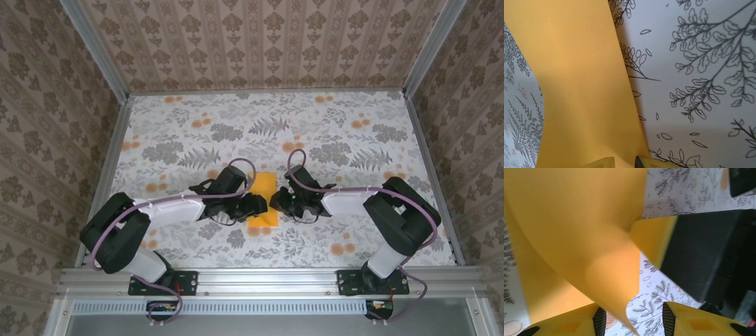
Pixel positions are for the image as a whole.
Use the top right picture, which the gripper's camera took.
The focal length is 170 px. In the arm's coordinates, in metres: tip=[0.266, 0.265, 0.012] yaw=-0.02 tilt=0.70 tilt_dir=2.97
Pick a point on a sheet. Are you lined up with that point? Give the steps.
Sheet: pixel (580, 80)
Going straight down, the gripper lands at: (631, 161)
Error right in the picture ≈ -0.035 m
Error up in the picture ≈ 0.041 m
Picture right, in the arm's axes = (cos(yaw), sin(yaw)) = (cos(-0.02), sin(-0.02)) = (1.000, -0.020)
Picture up, in the arm's axes = (-sin(yaw), cos(yaw)) = (0.020, 1.000)
Move = error right × picture right + error up × picture up = -0.035 × (1.000, -0.020) + 0.041 × (0.020, 1.000) = (-0.034, 0.042) m
New position = tip + move = (0.266, 0.265) + (-0.034, 0.042) = (0.232, 0.307) m
Length of the move = √((-0.034)² + 0.042²) = 0.054 m
Lined up (within 0.02 m)? 0.054 ≥ 0.02, so no
